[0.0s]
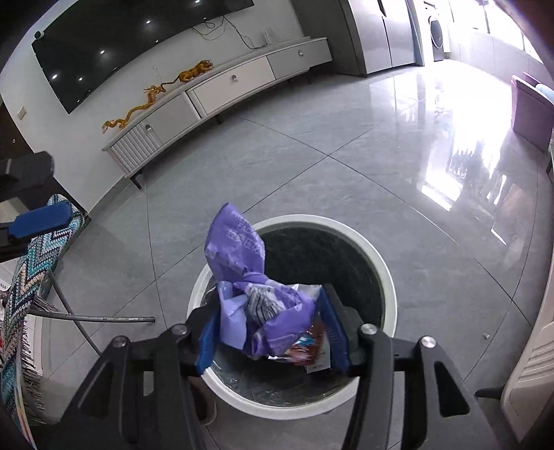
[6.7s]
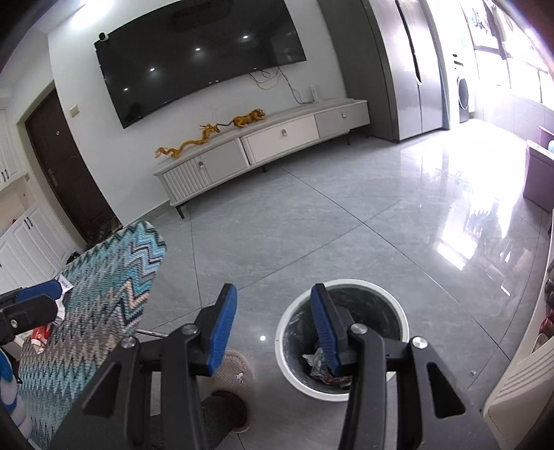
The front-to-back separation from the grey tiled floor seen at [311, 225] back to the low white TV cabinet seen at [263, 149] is 0.448 metres.
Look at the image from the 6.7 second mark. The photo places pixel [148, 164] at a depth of 1.388 metres.
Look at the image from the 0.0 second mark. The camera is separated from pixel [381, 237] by 0.492 metres.
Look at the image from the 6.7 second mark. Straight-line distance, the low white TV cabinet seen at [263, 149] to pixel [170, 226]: 0.873 metres.
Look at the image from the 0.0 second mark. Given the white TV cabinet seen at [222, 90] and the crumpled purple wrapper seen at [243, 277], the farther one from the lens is the white TV cabinet.
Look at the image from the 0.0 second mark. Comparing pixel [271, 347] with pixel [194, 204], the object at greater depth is pixel [194, 204].
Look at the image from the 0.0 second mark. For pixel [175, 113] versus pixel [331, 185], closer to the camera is pixel [331, 185].
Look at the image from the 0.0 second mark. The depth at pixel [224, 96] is 1.152 metres.
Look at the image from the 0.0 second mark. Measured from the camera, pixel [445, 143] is 0.593 metres away.
